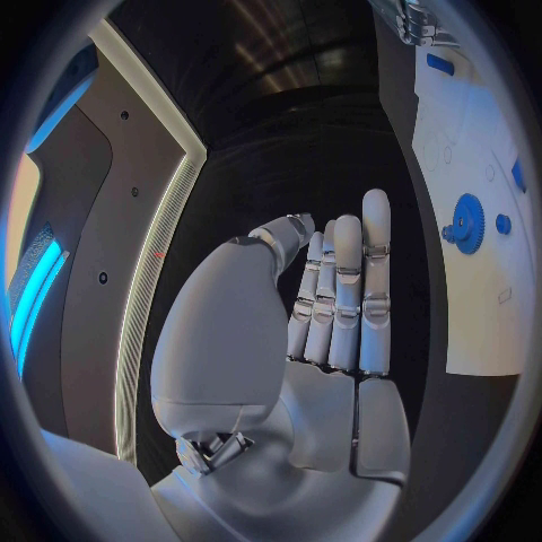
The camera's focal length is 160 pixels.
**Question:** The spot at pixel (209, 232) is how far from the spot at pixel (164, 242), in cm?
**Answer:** I'd say 63.4 centimetres.

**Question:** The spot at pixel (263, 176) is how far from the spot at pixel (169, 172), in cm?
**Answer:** I'd say 119.9 centimetres.

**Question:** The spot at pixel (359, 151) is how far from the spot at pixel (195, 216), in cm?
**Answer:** I'd say 117.7 centimetres.

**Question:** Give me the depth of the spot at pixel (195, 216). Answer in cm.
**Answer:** Its depth is about 111.5 centimetres.

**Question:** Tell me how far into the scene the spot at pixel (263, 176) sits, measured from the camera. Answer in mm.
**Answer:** About 861 millimetres from the camera.

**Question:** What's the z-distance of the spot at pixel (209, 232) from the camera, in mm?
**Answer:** Around 965 millimetres.

